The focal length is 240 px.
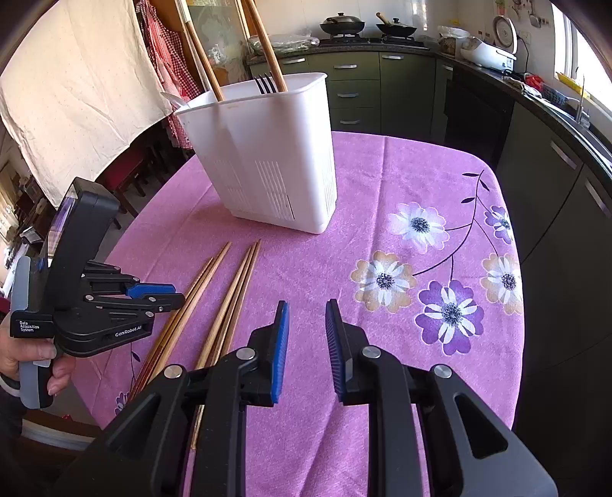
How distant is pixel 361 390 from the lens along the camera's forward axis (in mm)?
66

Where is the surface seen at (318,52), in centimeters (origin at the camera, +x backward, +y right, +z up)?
(-111.2, 9.5, 129.3)

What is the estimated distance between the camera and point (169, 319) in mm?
223

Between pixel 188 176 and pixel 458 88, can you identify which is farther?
pixel 458 88

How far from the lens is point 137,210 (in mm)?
1742

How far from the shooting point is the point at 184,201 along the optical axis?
35.0 cm

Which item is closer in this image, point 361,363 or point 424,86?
point 361,363

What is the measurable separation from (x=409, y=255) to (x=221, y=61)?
1438 mm

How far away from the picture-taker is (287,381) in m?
0.174

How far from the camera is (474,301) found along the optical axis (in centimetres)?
17.9

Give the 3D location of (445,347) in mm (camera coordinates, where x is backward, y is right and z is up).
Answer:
(-163, 121, -81)

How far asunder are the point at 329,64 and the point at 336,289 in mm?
1596

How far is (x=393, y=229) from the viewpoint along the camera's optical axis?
24.4 centimetres

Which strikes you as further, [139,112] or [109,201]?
[139,112]

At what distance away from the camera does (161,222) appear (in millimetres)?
331

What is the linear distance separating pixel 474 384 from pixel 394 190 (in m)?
0.241

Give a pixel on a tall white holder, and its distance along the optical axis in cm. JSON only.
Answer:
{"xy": [264, 161], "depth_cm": 19.2}

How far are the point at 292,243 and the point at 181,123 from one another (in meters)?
0.175

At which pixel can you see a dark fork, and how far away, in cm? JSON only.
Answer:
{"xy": [265, 85], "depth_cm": 18.2}
